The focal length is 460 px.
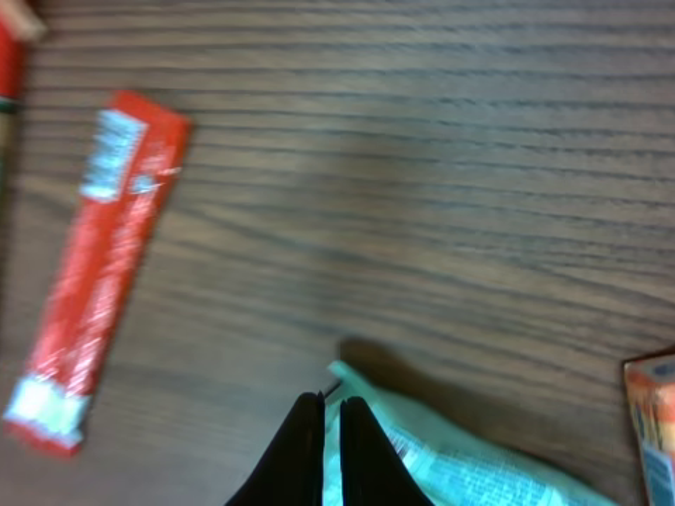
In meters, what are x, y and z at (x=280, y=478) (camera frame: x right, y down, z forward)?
(-0.008, 0.030, 0.060)

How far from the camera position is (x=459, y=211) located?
0.172 meters

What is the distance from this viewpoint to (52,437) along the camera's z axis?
0.197m

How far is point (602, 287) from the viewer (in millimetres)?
171

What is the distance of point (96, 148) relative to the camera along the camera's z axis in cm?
18.1

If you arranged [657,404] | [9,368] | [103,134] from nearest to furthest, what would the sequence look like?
[657,404]
[103,134]
[9,368]

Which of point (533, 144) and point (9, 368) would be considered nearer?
point (533, 144)

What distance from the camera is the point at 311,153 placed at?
0.174m

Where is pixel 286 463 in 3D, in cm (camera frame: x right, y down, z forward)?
(-0.7, 3.0, 6.5)

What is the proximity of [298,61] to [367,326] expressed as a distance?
0.105 m

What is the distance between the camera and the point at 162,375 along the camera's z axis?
19.4 cm

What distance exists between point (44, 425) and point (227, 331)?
9.2 cm

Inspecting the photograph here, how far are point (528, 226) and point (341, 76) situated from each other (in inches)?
3.52

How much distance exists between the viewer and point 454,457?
166 millimetres

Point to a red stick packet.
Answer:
(93, 267)

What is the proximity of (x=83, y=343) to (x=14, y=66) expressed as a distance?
0.111 m

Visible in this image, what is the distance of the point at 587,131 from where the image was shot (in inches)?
6.43
